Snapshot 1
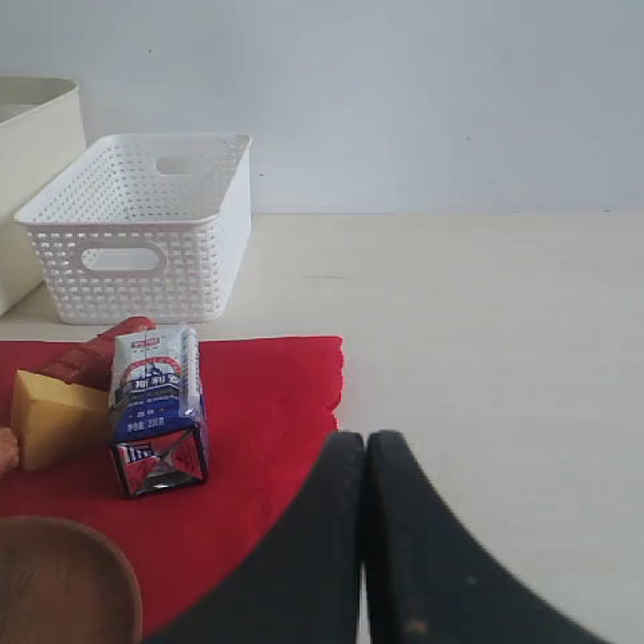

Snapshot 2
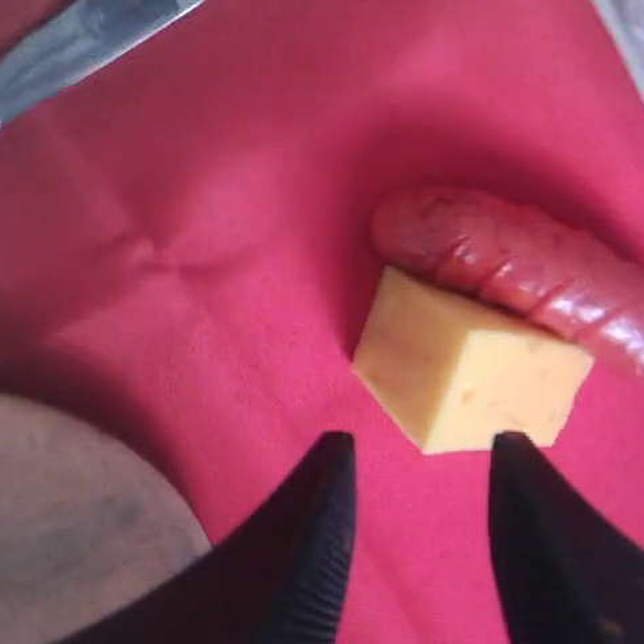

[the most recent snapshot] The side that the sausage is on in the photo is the right.
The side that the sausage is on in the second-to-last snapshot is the left.
